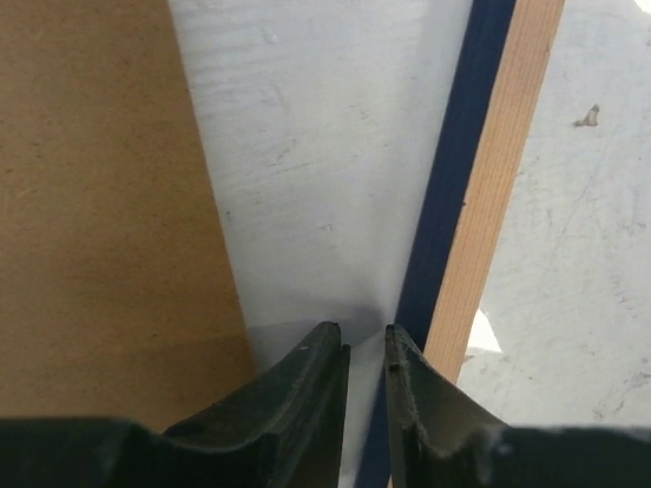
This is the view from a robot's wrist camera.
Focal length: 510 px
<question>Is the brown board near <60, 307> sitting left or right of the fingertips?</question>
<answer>left</answer>
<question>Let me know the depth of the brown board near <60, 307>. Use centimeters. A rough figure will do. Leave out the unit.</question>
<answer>11</answer>
